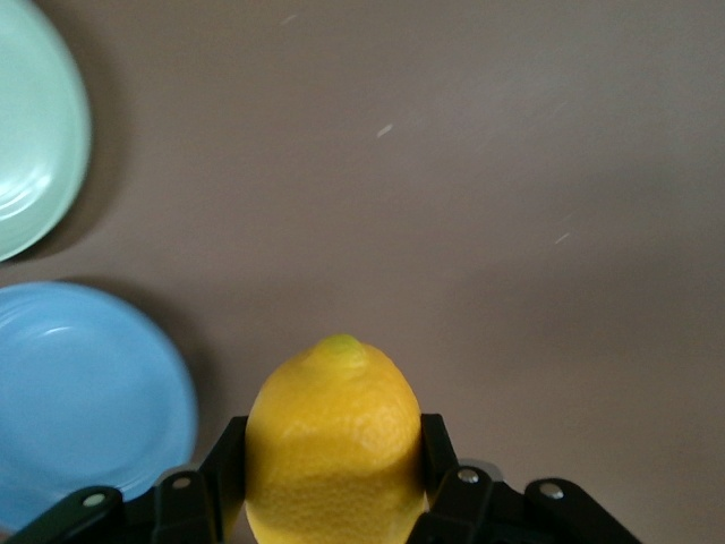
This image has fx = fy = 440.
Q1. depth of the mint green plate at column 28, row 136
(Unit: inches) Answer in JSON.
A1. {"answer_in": 12.0}

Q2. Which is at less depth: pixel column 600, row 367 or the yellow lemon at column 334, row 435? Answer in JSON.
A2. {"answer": "yellow lemon at column 334, row 435"}

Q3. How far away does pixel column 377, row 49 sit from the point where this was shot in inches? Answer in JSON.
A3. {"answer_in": 12.3}

